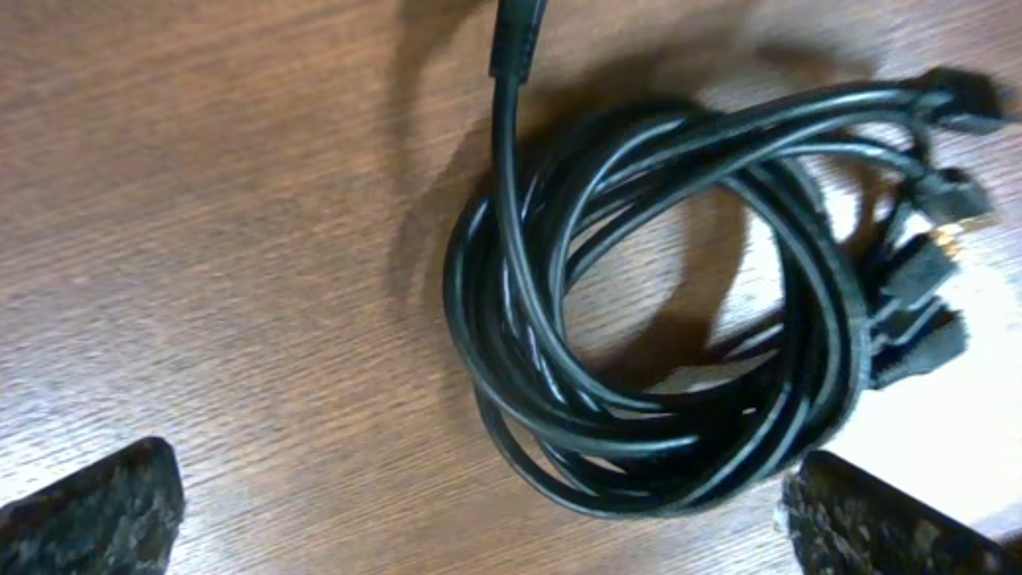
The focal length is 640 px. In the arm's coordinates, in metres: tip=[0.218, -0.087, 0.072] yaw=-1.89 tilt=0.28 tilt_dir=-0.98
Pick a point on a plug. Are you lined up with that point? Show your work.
Plug: pixel (973, 105)
Spot straight below the gripper: (447, 320)
Gap right in the picture ~ 0.132 m
Gap up in the picture ~ 0.055 m
Picture right, in the arm's axes = (cos(yaw), sin(yaw)) = (cos(-1.89), sin(-1.89)) = (-0.314, -0.949)
Picture up, in the arm's axes = (-sin(yaw), cos(yaw)) = (0.949, -0.314)
Move = gap right * picture right + gap up * picture up = 0.132 * (-0.314, -0.949) + 0.055 * (0.949, -0.314) = (0.011, -0.143) m
New position = tip + move = (0.218, -0.087) + (0.011, -0.143) = (0.229, -0.230) m
Distance to move = sqrt(0.011**2 + (-0.143)**2) = 0.143 m
Lined up (within 0.02 m)? 0.143 >= 0.02, so no
